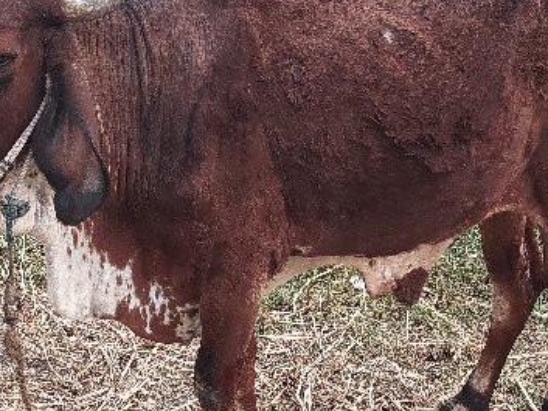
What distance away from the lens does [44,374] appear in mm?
3890

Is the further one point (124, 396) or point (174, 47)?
point (124, 396)

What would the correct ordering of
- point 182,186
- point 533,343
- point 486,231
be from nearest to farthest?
point 182,186, point 486,231, point 533,343

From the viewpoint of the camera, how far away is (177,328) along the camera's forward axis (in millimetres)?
2918

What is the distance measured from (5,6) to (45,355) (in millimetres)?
2105

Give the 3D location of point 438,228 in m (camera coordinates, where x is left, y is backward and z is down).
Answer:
(-0.58, -3.05, 0.08)

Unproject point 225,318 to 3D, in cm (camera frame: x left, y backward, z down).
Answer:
(16, -276, 37)

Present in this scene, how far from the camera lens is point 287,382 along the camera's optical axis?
393 cm

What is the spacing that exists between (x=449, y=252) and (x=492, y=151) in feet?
7.49

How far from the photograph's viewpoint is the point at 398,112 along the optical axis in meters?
2.79

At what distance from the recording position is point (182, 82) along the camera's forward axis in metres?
2.68

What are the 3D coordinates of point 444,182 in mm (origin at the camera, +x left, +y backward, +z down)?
(-572, -2925, -77)

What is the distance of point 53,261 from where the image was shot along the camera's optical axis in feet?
9.31

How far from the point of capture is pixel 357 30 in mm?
2815

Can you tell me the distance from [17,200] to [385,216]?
1220 millimetres

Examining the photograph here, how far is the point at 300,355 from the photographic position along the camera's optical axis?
13.5 ft

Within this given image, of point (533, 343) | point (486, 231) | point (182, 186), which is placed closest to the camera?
point (182, 186)

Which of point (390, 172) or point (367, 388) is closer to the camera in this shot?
point (390, 172)

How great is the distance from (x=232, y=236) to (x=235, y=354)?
0.43m

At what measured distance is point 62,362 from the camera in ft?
13.1

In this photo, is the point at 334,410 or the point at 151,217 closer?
the point at 151,217

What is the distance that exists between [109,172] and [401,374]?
1976 mm

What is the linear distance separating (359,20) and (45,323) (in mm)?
2377
